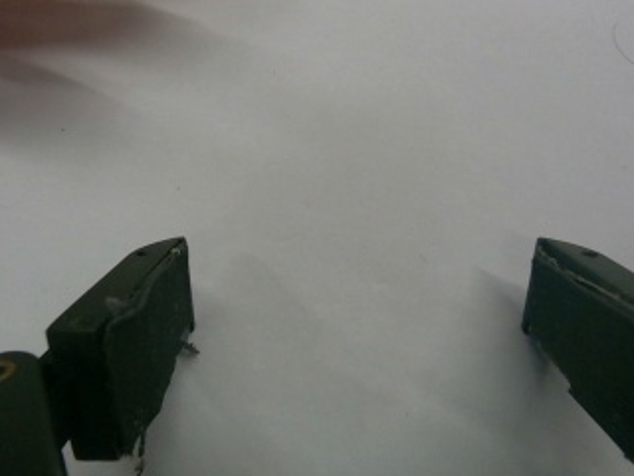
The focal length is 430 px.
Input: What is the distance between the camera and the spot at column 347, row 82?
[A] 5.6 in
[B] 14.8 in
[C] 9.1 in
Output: [A] 5.6 in
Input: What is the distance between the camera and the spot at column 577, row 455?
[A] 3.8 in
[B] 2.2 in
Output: [A] 3.8 in
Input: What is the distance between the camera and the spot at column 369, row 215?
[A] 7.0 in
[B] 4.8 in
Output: [B] 4.8 in
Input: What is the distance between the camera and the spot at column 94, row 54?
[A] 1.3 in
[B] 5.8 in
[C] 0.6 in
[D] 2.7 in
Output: [B] 5.8 in
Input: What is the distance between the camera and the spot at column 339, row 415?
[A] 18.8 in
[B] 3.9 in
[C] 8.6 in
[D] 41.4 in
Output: [B] 3.9 in
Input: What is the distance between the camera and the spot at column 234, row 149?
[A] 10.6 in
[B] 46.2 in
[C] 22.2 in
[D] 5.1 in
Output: [D] 5.1 in
